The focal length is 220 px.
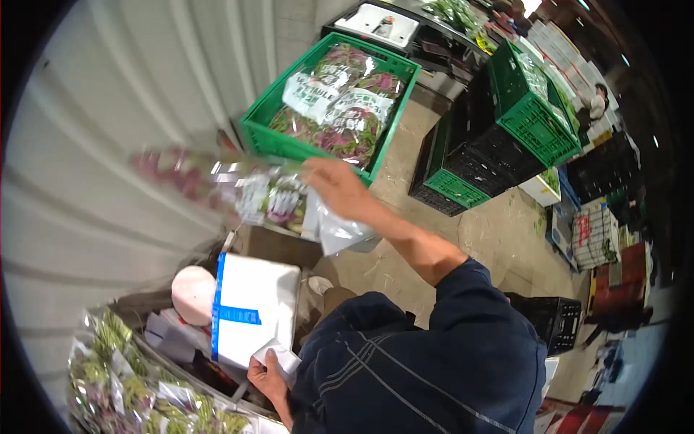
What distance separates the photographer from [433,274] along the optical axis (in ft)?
1.075

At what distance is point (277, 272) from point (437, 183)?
106.3cm

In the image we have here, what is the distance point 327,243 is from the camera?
0.331 meters

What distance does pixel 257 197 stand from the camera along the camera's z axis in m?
0.296

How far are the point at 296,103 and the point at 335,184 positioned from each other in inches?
19.82

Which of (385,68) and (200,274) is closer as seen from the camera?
(385,68)

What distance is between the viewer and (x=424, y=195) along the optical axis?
148.8 centimetres

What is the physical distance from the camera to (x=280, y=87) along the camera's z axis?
59.5 centimetres

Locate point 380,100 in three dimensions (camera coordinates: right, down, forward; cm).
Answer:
(13.8, -43.2, 72.0)

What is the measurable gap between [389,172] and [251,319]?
133.4 cm

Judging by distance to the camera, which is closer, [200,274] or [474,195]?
[200,274]

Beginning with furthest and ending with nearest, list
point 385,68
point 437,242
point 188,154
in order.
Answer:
point 385,68
point 437,242
point 188,154

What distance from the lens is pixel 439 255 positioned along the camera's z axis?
1.016 feet

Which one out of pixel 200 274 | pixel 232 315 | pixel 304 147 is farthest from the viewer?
pixel 200 274

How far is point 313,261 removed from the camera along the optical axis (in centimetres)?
140.8

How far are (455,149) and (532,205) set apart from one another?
5.961 feet

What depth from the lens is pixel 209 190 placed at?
0.871 ft

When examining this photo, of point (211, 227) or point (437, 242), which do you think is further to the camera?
point (211, 227)

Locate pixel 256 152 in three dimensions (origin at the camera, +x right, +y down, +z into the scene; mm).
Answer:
(-272, -217, 658)

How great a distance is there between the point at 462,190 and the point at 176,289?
1.652 meters

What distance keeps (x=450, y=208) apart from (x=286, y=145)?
1.326m

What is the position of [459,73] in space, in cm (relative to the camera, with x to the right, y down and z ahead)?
(125.1, -155.8, 175.8)

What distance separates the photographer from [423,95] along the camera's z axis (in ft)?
6.116
